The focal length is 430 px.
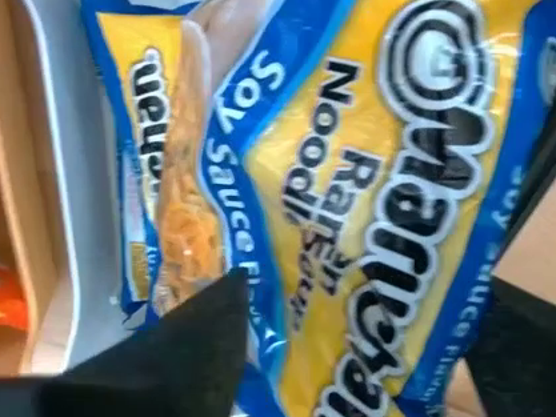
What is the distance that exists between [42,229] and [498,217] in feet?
0.624

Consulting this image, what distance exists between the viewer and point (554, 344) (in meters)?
0.063

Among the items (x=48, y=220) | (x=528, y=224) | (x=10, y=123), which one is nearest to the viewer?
(x=10, y=123)

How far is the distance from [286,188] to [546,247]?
0.258 metres

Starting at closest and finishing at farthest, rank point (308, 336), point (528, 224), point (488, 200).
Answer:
point (488, 200)
point (308, 336)
point (528, 224)

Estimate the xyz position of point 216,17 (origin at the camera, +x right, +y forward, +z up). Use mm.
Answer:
(-13, 95, 41)

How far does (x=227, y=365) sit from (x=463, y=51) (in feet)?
0.216

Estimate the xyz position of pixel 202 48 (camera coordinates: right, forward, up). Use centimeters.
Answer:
(-1.7, 10.0, 3.6)

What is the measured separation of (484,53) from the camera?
6.0 centimetres

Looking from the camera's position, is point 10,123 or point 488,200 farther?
point 10,123

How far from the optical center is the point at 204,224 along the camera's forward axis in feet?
0.355

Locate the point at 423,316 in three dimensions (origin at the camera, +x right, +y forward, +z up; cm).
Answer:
(2.4, 7.0, -1.8)

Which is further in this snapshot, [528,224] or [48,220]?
[528,224]

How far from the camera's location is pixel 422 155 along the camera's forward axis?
0.066 meters

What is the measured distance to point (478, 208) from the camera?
63 mm

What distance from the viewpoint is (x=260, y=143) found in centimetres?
8.9

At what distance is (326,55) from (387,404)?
63 millimetres

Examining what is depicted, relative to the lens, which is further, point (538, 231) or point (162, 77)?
point (538, 231)

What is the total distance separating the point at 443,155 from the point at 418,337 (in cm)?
3.0

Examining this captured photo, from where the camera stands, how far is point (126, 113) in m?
0.153

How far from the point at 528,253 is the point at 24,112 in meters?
0.291

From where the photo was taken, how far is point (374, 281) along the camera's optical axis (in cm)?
7.3

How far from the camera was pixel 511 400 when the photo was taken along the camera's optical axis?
74 millimetres
